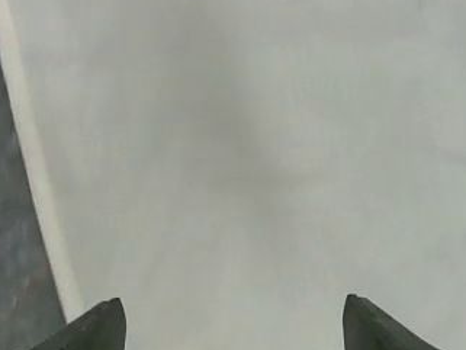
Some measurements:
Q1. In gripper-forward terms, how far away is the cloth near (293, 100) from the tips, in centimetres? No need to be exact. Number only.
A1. 19

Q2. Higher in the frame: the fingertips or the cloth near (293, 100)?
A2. The cloth near (293, 100).

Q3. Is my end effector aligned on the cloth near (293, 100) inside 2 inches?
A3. No.

